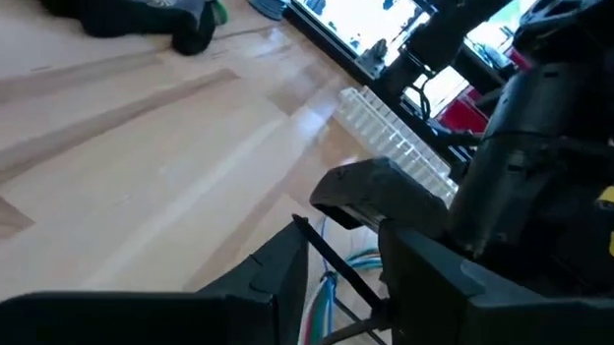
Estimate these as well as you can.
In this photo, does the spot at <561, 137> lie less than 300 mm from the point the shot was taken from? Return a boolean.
True
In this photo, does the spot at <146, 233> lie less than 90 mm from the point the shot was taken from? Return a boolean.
False
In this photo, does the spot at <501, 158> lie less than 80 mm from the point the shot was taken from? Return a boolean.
False
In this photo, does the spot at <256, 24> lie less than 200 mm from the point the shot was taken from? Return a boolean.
False
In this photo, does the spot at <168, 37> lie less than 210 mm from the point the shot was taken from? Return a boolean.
False
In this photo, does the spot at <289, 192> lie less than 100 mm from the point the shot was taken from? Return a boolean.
False
